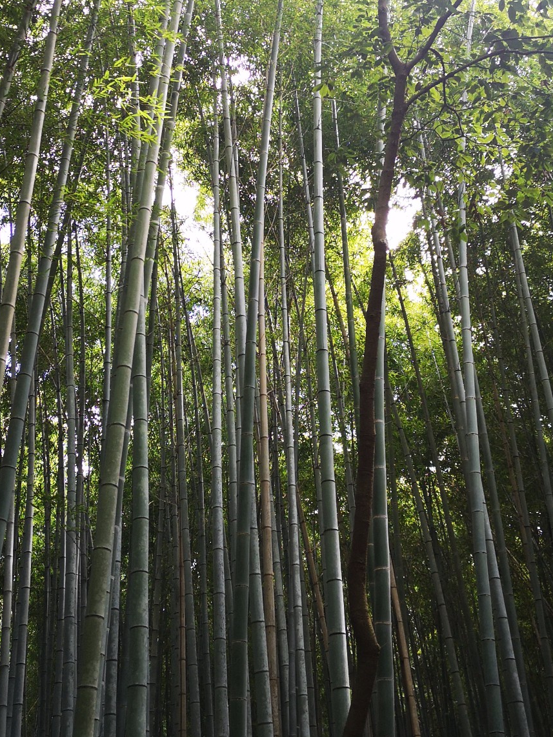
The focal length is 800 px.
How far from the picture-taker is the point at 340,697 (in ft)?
8.59

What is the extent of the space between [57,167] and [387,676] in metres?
3.29

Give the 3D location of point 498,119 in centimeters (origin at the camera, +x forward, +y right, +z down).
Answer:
(258, 73, -82)

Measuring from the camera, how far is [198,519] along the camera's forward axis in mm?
5866

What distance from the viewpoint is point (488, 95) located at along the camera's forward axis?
252cm

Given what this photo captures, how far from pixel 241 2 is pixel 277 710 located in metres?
4.14

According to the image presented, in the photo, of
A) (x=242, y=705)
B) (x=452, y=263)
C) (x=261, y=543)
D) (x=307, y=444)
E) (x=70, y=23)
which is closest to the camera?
(x=242, y=705)

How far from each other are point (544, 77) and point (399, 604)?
297 cm

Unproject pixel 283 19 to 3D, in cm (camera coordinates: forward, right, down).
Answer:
(462, 4, -209)

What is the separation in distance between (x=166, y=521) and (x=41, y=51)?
3.16m

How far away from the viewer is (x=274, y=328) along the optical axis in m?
5.94

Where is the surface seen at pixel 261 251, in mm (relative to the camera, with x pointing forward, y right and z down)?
(3456, -65, -515)

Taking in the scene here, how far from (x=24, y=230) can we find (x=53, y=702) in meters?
3.71

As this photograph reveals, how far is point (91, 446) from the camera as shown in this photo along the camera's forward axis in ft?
18.9

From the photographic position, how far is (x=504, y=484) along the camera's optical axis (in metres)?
6.55

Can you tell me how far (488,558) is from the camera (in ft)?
12.3

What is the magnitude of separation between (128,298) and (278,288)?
11.2 ft

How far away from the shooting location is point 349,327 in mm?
4777

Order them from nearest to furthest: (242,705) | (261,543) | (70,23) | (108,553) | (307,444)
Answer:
(108,553) → (242,705) → (261,543) → (70,23) → (307,444)

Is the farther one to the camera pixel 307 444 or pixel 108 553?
pixel 307 444

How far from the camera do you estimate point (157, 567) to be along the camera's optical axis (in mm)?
5609

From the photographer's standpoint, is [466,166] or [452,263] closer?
[466,166]

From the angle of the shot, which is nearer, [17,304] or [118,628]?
[118,628]
